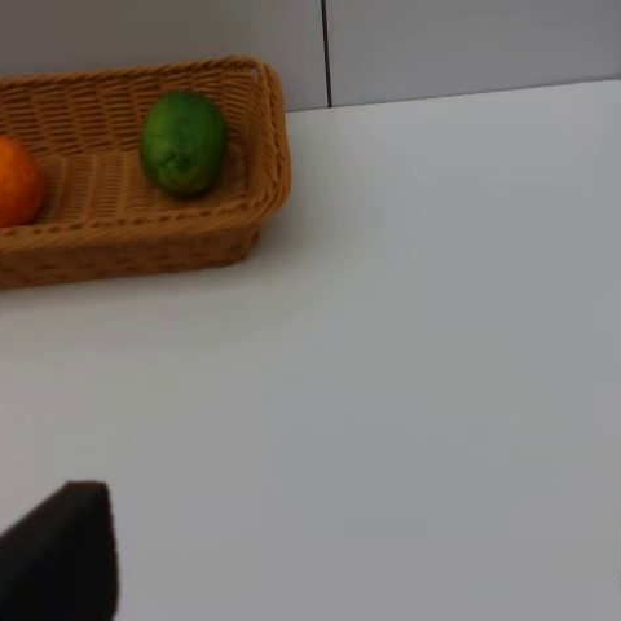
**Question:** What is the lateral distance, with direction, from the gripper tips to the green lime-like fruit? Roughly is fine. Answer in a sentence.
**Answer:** It's 0.10 m left.

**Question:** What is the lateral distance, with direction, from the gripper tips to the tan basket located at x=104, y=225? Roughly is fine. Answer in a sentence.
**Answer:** It's 0.14 m left.

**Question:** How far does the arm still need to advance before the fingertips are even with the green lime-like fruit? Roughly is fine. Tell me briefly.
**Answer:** 0.40 m or so.

